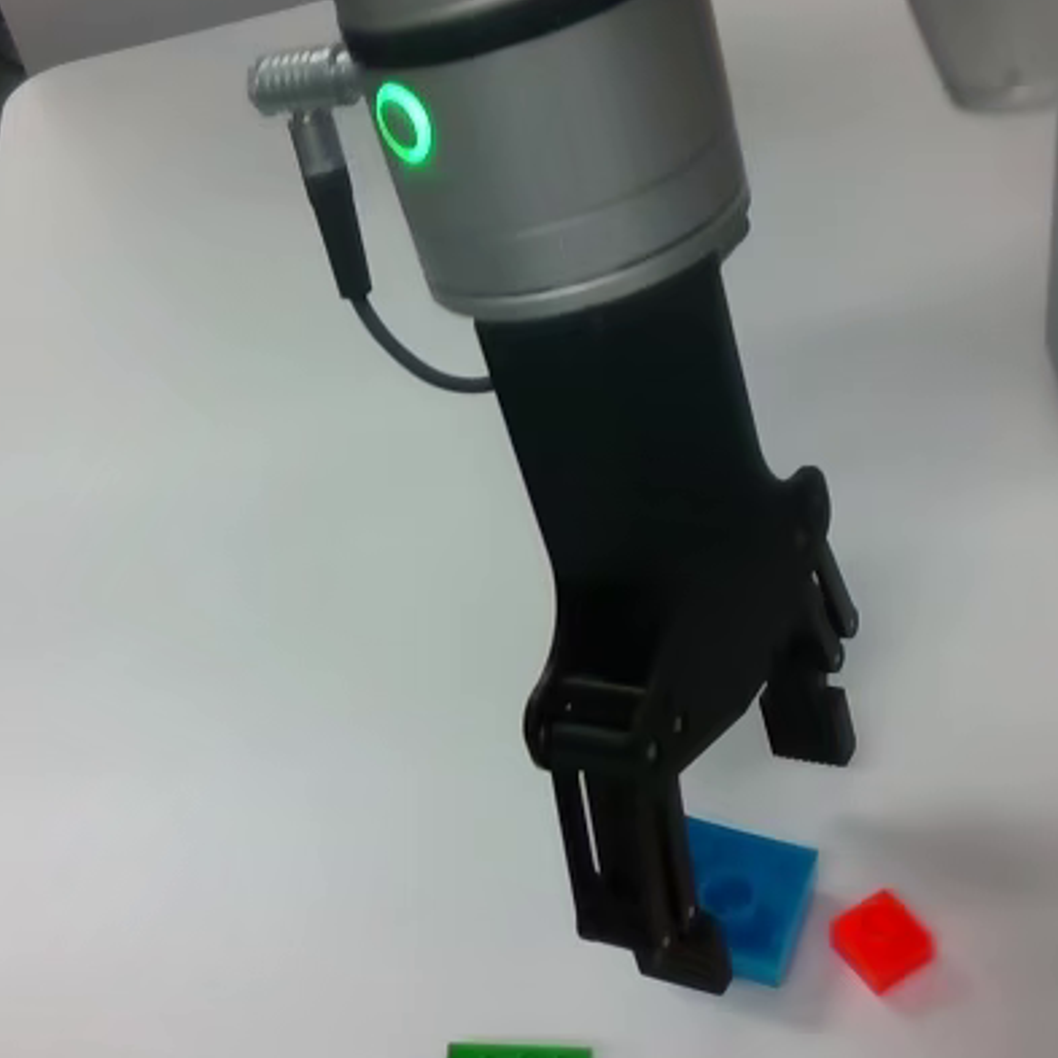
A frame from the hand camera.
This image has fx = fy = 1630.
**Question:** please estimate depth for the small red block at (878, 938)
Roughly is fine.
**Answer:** 35 cm

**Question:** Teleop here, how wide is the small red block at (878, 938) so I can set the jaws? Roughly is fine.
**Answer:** 2 cm

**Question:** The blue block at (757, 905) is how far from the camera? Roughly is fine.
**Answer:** 36 cm

